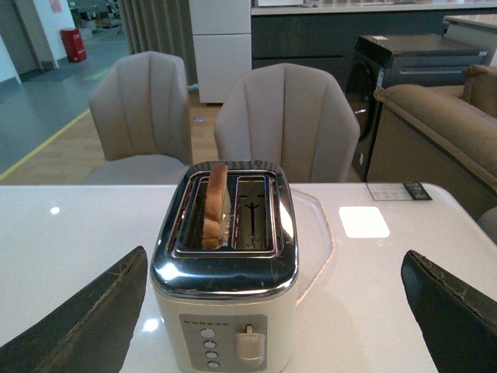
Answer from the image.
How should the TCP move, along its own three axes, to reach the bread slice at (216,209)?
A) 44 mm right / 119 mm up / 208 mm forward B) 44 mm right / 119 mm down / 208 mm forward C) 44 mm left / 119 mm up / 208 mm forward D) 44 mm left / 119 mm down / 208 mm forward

D

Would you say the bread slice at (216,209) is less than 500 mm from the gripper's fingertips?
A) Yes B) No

A

